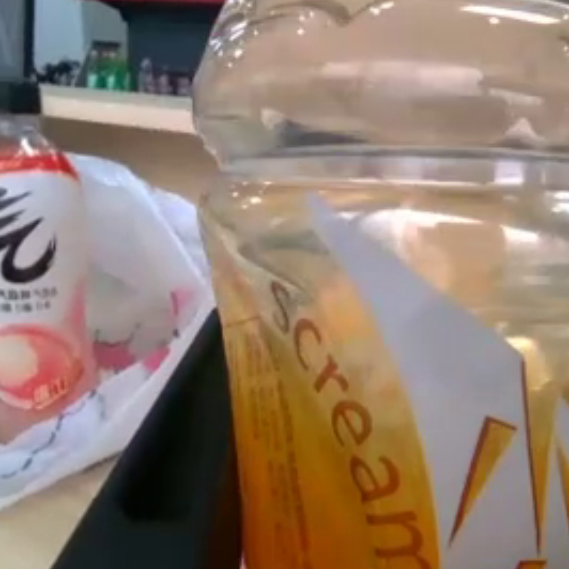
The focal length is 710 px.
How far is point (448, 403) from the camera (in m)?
0.08
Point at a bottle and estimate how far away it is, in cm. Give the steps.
Location: (16, 185)
Endpoints: (6, 82), (37, 421)
Span in pixels = sqrt((37 - 6)**2 + (421 - 82)**2) = 340 px
Real span ~ 18.4 cm
Depth = focal length * real span / span in pixels = 710 * 18.4 / 340 = 38.4 cm
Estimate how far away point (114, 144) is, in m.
0.74
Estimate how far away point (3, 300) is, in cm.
38.1
